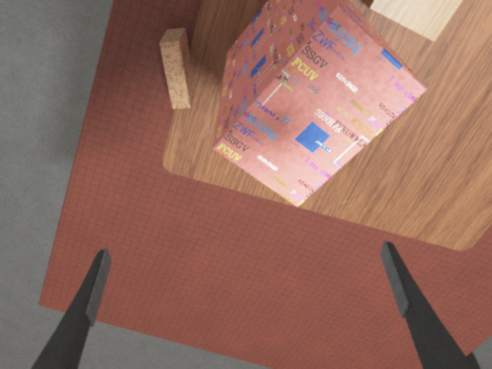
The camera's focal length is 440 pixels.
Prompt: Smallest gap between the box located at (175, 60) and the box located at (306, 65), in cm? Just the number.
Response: 3.4

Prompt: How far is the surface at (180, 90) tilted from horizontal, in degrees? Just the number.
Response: 0

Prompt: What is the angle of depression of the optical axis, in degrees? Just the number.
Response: 56

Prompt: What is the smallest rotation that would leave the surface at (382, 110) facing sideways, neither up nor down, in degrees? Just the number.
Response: 90

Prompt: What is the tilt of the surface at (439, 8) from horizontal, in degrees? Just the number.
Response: 0

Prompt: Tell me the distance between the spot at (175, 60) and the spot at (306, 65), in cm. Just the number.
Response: 16.9

